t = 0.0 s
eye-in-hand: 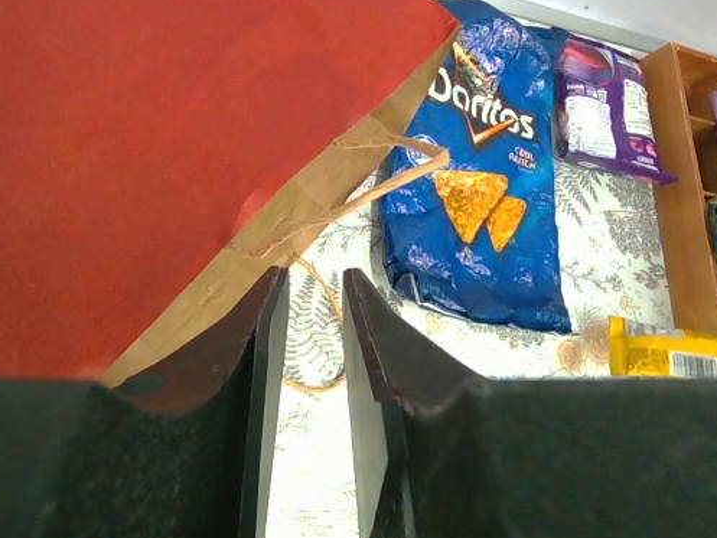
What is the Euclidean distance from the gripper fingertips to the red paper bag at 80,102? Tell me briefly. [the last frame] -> The fingertips are 15.0 centimeters from the red paper bag at 80,102.
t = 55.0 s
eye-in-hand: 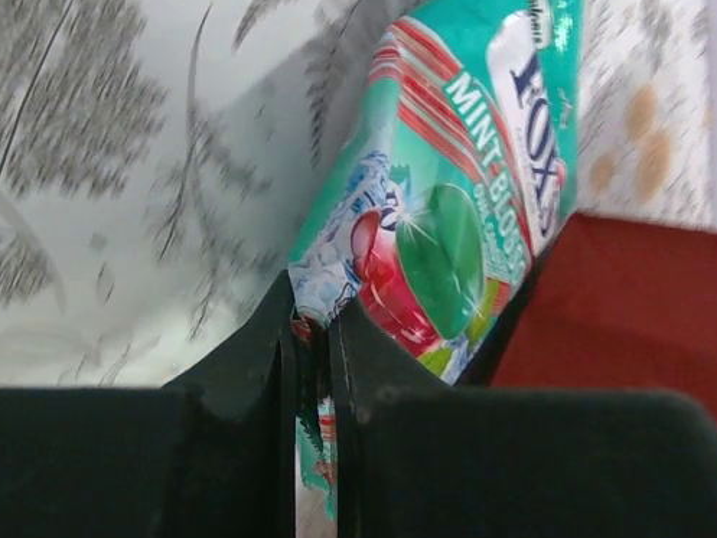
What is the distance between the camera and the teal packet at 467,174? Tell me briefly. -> Roughly 16.8 centimeters.
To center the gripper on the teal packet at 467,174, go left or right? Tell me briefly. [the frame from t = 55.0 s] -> Right, as far as I can tell.
